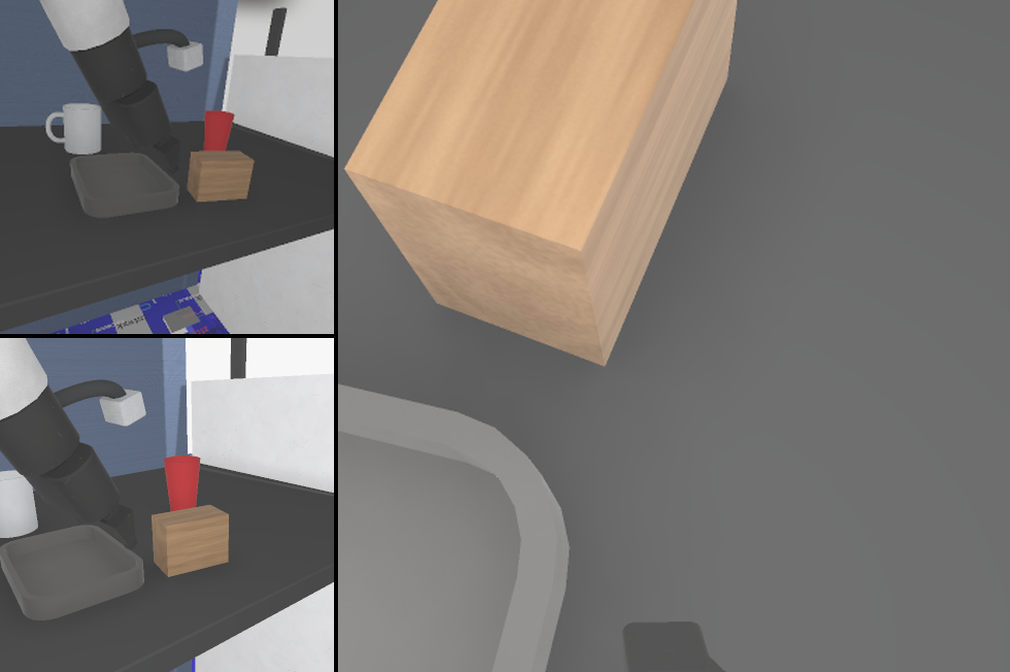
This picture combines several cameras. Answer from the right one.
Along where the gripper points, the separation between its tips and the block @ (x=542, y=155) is 5 centimeters.
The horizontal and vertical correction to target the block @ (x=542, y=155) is 3 centimeters to the right and 7 centimeters up.
